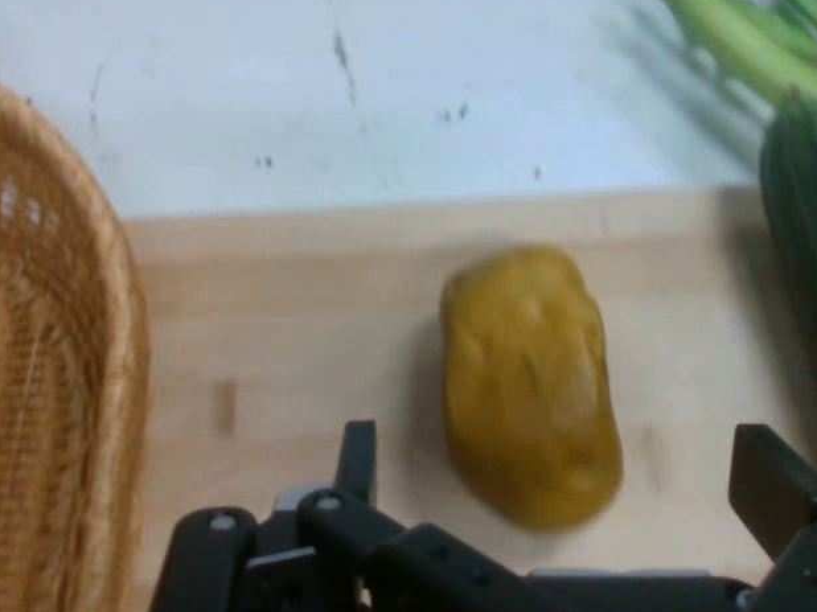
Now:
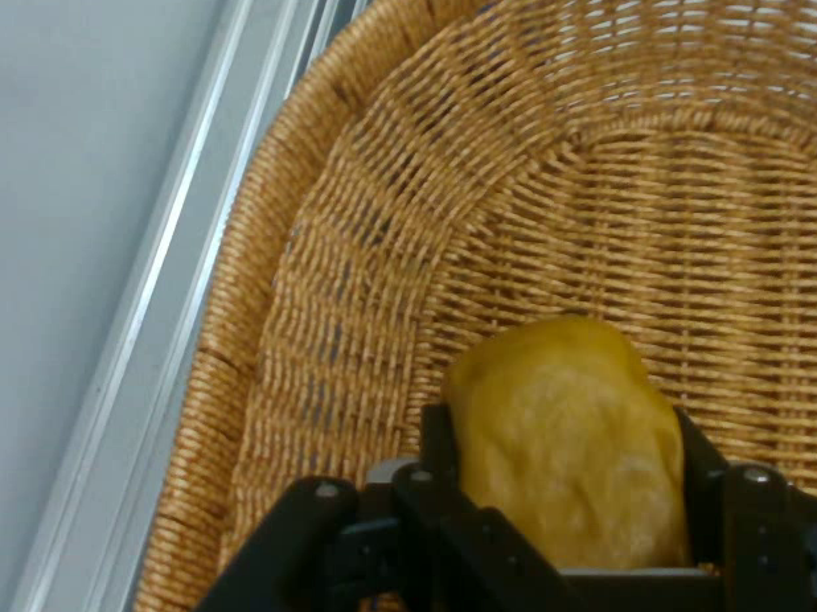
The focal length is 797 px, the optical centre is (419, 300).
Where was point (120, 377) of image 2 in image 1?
out of view
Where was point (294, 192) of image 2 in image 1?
out of view
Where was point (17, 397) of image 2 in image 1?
out of view
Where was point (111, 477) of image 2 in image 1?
out of view
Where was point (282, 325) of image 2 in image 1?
out of view
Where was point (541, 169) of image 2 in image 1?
out of view
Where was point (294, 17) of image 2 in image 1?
out of view
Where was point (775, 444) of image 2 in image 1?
out of view
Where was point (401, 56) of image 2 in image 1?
out of view
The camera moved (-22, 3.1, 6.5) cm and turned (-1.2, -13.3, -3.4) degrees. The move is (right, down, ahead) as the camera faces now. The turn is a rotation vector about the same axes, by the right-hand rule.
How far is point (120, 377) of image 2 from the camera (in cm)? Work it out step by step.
In image 1: out of view, so can't triangulate
Depth ≈ 35.3 cm
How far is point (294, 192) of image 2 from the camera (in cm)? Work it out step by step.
In image 1: out of view, so can't triangulate
Depth ≈ 24.5 cm
